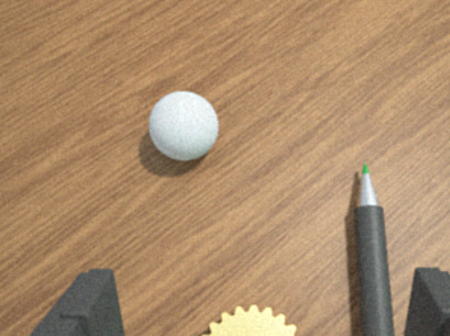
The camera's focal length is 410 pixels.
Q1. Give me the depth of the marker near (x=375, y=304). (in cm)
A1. 22.0 centimeters

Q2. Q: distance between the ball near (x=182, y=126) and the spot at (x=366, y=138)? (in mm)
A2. 128 millimeters

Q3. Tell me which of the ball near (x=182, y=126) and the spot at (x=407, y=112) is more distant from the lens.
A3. the spot at (x=407, y=112)

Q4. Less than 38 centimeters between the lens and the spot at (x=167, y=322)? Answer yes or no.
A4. yes

